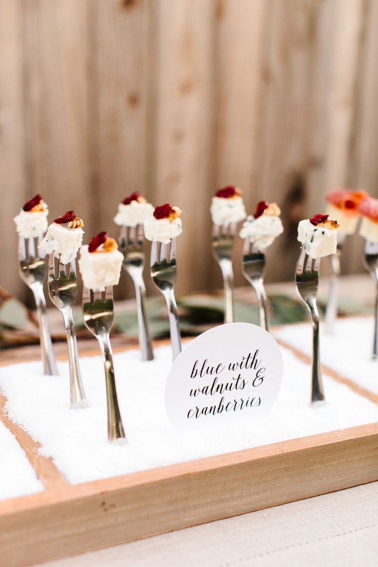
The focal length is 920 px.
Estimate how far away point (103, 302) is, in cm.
49.4
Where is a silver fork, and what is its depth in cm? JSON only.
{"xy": [310, 300], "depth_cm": 55.4}
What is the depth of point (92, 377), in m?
0.594
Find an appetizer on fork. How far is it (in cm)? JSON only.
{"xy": [102, 314], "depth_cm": 49.6}
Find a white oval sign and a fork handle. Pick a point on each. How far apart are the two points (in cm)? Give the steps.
White oval sign: pixel (224, 377), depth ≈ 51.2 cm
Fork handle: pixel (111, 394), depth ≈ 49.1 cm
Difference across the image ≈ 6.2 cm
Depth difference = 51.2 - 49.1 = 2.1 cm
Straight-line distance = √(difference across the image² + depth difference²) = √(6.2² + 2.1²) = 6.5 cm
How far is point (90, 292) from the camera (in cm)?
49.0
